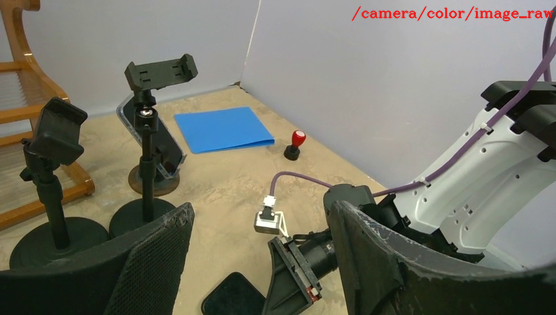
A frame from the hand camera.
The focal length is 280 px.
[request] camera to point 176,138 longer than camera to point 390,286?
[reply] Yes.
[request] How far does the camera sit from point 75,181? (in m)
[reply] 0.485
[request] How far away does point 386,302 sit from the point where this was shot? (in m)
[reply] 0.085
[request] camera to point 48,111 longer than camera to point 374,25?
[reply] No.
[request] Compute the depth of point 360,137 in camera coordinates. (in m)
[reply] 0.835
